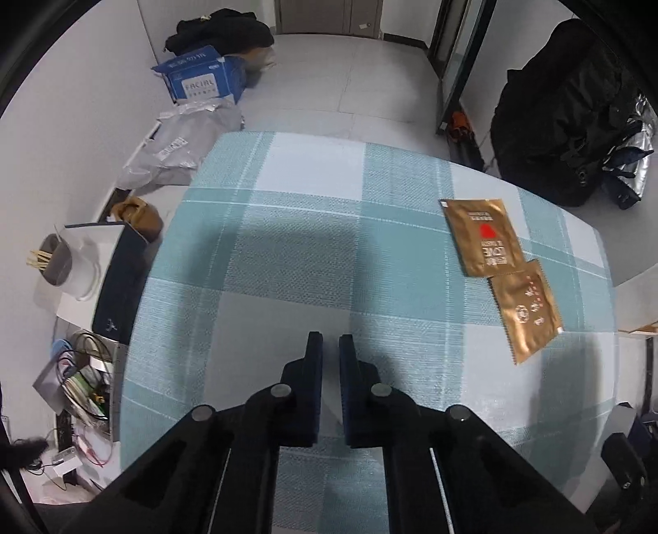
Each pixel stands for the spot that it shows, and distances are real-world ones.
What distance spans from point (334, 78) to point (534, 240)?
3.921 feet

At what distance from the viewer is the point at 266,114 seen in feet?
2.59

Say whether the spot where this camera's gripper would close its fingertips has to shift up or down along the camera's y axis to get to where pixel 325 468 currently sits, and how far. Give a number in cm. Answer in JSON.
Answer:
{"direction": "down", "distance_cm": 6.2}

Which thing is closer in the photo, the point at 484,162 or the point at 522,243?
the point at 522,243

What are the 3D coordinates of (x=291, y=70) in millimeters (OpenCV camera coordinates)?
(-184, -1064, 949)

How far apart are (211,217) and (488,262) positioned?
0.594 feet

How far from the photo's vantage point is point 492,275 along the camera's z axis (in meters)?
0.14

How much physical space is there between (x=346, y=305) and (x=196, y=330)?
0.08 metres

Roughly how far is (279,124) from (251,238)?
819 millimetres

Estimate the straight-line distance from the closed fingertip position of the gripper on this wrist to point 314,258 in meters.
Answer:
0.05

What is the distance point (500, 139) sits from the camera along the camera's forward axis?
362 millimetres

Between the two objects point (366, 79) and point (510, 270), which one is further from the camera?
point (366, 79)

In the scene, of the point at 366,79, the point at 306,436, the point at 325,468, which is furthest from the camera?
the point at 366,79

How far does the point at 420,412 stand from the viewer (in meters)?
0.07

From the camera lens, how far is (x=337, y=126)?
0.76m

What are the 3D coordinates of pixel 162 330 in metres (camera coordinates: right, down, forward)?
(-0.097, 0.029, 0.123)

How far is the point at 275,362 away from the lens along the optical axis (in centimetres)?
12.1

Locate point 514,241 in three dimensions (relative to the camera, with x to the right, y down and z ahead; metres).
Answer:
(0.135, -0.028, 0.146)

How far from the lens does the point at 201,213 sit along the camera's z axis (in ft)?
0.49

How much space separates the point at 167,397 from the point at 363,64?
1556 millimetres

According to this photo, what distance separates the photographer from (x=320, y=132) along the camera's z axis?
747 millimetres

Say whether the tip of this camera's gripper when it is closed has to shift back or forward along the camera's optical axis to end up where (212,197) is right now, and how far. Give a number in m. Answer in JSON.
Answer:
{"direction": "forward", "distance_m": 0.023}

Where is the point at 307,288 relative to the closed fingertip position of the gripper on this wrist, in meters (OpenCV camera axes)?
(-0.011, -0.030, 0.004)

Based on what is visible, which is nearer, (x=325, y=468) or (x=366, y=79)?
(x=325, y=468)

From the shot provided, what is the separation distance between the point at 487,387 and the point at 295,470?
11.8 cm

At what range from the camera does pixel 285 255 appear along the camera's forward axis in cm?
14.1

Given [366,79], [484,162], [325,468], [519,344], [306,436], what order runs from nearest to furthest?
[306,436]
[325,468]
[519,344]
[484,162]
[366,79]
